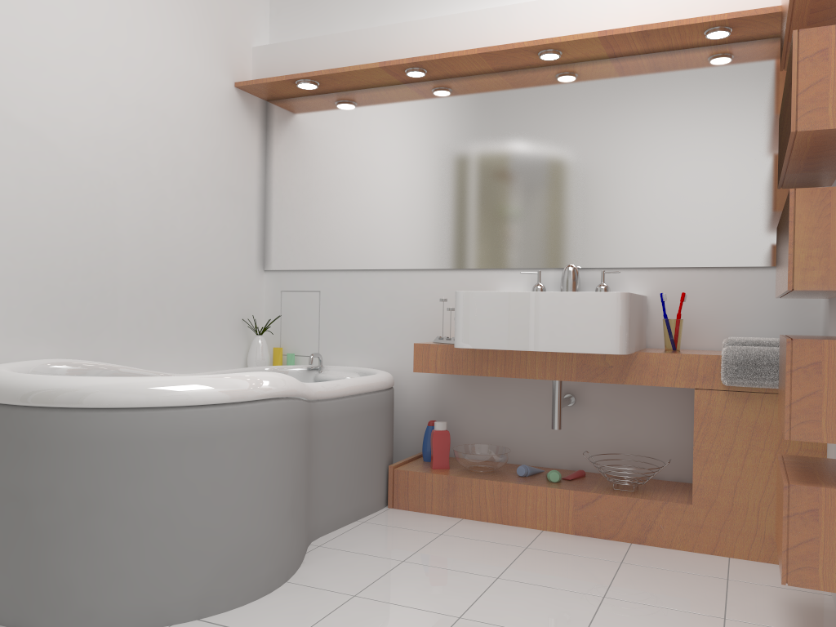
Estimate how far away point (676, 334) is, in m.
2.78
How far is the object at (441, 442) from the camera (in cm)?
311.9
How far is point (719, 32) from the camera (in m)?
2.73
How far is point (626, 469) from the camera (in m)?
2.77
